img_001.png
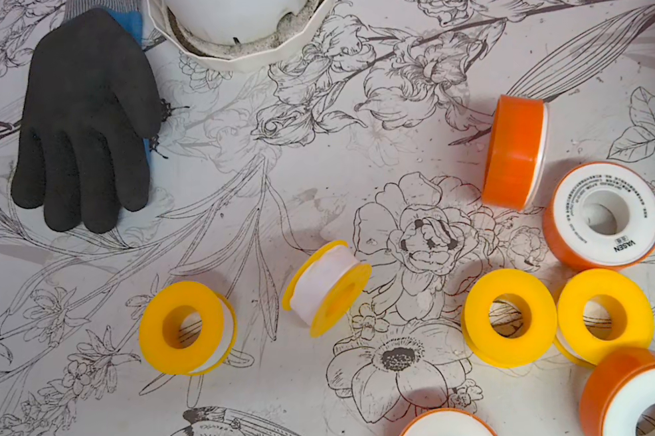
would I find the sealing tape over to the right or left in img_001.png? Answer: left
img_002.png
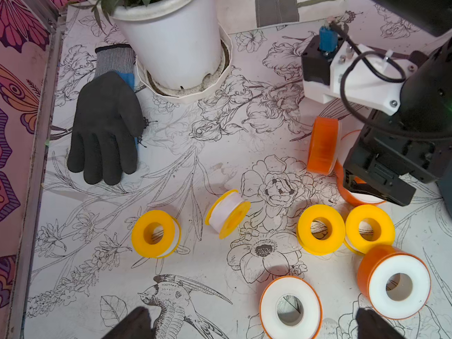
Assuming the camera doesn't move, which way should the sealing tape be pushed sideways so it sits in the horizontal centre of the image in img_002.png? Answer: left
